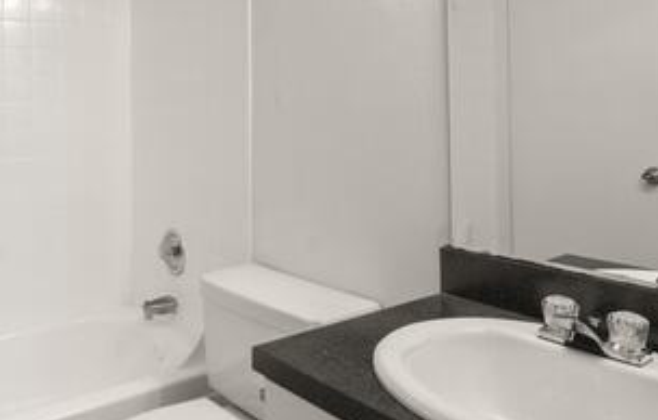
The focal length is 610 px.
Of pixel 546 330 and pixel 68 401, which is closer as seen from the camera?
pixel 546 330

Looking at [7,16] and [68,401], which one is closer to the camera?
[68,401]

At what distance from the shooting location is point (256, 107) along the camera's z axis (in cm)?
204

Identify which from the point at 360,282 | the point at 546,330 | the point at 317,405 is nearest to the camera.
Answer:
the point at 317,405

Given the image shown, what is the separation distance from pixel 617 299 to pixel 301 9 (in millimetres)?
1095

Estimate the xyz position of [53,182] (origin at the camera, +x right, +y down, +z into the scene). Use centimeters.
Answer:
(-118, -10, 244)

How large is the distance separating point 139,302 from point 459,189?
67.4 inches

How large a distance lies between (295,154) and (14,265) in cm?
131

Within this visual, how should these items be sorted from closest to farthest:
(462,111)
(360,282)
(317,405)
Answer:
(317,405)
(462,111)
(360,282)

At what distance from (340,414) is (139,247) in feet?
6.16

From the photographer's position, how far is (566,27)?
4.28 ft

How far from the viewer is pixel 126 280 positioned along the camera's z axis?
275 cm

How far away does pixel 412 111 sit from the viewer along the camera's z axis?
1624 millimetres

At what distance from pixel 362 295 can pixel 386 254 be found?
0.49 ft

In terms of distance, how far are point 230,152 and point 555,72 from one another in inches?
44.6

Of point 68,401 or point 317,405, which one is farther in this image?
point 68,401

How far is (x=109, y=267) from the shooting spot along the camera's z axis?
268cm

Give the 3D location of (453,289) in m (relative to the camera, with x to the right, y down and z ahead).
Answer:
(0.26, 0.17, 1.54)

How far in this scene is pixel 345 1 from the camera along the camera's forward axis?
172cm

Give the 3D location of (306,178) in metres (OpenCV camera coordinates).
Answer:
(-0.08, -0.10, 1.91)

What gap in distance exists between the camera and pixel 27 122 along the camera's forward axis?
7.60 ft

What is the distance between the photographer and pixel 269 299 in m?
1.75

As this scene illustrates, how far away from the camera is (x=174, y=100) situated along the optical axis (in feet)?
7.82
